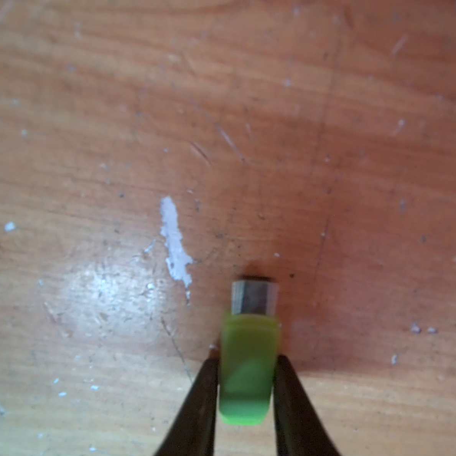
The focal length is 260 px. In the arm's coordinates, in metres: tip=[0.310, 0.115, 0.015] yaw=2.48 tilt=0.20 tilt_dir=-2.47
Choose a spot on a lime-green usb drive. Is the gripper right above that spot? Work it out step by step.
Lime-green usb drive: pixel (251, 331)
Going straight down, the gripper lands at: (248, 371)
Offset right in the image ≈ 0.000 m
Offset up in the image ≈ 0.021 m
Image right, in the arm's axes = (cos(yaw), sin(yaw)) = (cos(2.48), sin(2.48)) = (-0.789, 0.614)
Image up, in the arm's axes = (-sin(yaw), cos(yaw)) = (-0.614, -0.789)
Move = offset right * image right + offset up * image up = 0.000 * (-0.789, 0.614) + 0.021 * (-0.614, -0.789) = (-0.013, -0.017) m
Goal = tip + move = (0.310, 0.115) + (-0.013, -0.017) = (0.297, 0.098) m
Length of the move = sqrt((-0.013)^2 + (-0.017)^2) = 0.021 m
Lined up (within 0.02 m)? 0.021 >= 0.02, so no
